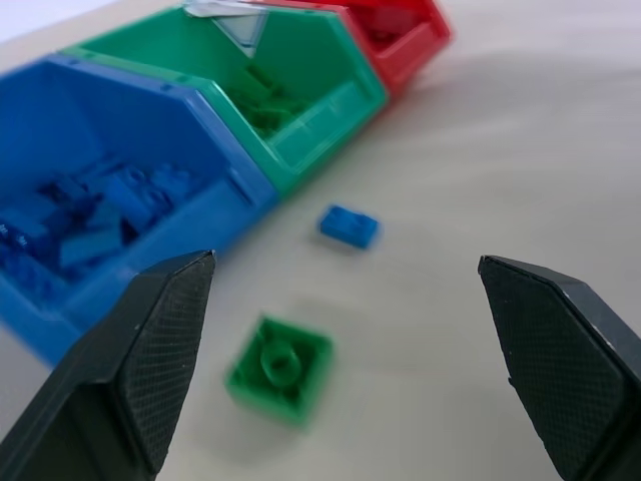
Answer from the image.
Which is closest to the camera between the spot at x=325, y=219 and the spot at x=179, y=278? -> The spot at x=179, y=278
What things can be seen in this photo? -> Blue, green and red bins, small blue and green bricks, and two dark gripper fingers are in view on a pale surface.
For the green block at x=281, y=367 and the spot at x=598, y=341, which is farther from the camera? -> The green block at x=281, y=367
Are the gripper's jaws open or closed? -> The gripper's jaws are open.
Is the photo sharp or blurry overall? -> Somewhat blurry
